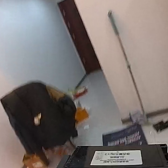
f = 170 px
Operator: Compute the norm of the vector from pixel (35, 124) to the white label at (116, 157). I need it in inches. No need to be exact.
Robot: My estimate is 58in.
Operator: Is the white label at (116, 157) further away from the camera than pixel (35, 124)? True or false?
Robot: false
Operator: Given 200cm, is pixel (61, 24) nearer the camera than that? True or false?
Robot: false
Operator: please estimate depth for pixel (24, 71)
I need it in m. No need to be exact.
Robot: Approximately 2.51m.
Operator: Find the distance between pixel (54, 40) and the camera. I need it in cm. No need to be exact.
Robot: About 363cm.
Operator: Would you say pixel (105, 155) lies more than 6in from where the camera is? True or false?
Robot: false
